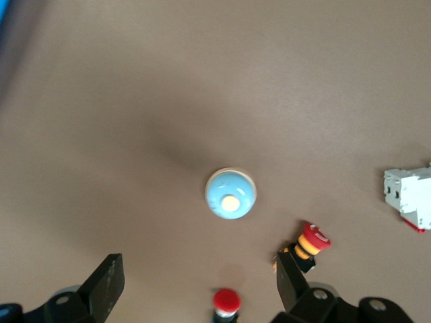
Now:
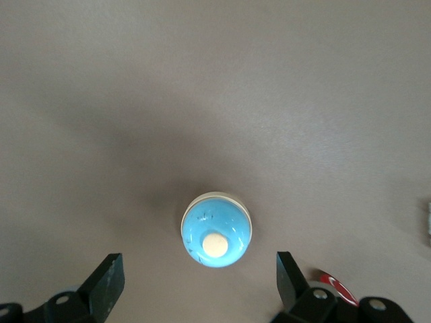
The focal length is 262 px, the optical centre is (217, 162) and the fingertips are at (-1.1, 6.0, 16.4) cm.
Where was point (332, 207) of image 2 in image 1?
[313, 176]
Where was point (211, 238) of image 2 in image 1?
[227, 199]
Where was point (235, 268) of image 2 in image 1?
[244, 219]
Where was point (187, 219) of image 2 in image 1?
[210, 186]
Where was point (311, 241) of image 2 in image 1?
[298, 201]
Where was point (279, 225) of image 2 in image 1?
[275, 189]
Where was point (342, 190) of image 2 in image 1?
[321, 163]
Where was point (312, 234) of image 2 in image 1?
[298, 195]
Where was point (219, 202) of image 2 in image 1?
[233, 175]
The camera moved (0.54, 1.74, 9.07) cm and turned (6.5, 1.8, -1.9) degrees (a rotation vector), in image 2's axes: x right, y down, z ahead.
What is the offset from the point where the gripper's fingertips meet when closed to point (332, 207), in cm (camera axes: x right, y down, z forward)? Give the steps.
In image 1: (313, 176)
Lens distortion: small
With the camera's turn undone = (313, 176) rotated by (-6.5, -1.8, 1.9) degrees = (304, 209)
Parallax in x = 304 − 332 = -28 px
Pixels from centre = 304 − 217 = 87 px
Depth = (focal length × move right − pixels from centre × move ahead) ÷ parallax = (262 × 0.54 − 87 × 9.07) ÷ (-28) = (141.48 − 789.09) ÷ (-28) = -647.61 ÷ (-28) = 23.1 cm
Right of the camera ≈ 10.3 cm
Down from the camera ≈ 4.0 cm
Offset = (right, down, depth) − fingertips = (10.3, 4.0, 23.1) − (-1.1, 6.0, 16.4) = (11.4, -2.0, 6.7) cm
Is that point where the fingertips would close? no
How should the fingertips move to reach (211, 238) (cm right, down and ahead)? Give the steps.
In image 1: (227, 199)
Lens distortion: small
With the camera's turn undone = (227, 199) rotated by (-6.5, -1.8, 1.9) degrees = (217, 230)
Parallax in y = 230 − 238 = -8 px, too small to triangulate
Depth ≈ 19.7 cm
Right of the camera = (x − centre x) × depth ÷ focal length = (211 − 217) × 19.7 ÷ 262 = -0.5 cm
Down from the camera = (y − centre y) × depth ÷ focal length = (238 − 162) × 19.7 ÷ 262 = 5.7 cm
Offset = (right, down, depth) − fingertips = (-0.5, 5.7, 19.7) − (-1.1, 6.0, 16.4) = (0.6, -0.3, 3.3) cm
Is that point where the fingertips would close? no
